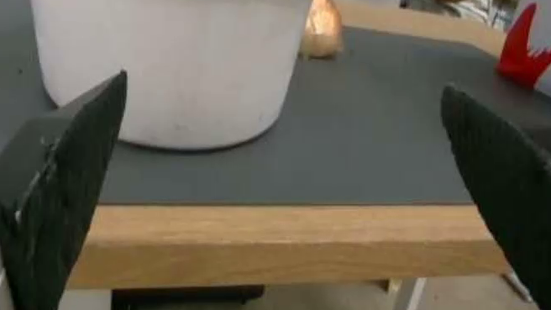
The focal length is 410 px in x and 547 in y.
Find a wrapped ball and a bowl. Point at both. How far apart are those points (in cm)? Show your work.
Wrapped ball: pixel (322, 34), depth ≈ 47.5 cm
Bowl: pixel (166, 39), depth ≈ 24.0 cm
Offset in the image plane ≈ 13.6 cm
Depth offset = 47.5 − 24.0 = 23.5 cm
Distance = √(offset in the image plane² + depth offset²) = √(13.6² + 23.5²) = 27.2 cm
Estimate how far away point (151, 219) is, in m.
0.231
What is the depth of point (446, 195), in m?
0.303
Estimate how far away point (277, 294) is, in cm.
130.1
